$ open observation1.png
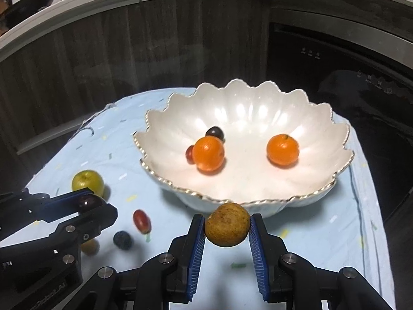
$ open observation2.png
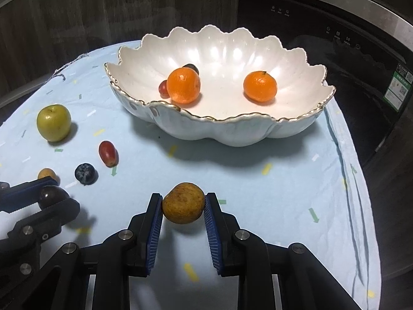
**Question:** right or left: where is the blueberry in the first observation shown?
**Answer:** left

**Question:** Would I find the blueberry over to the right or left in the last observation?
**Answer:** left

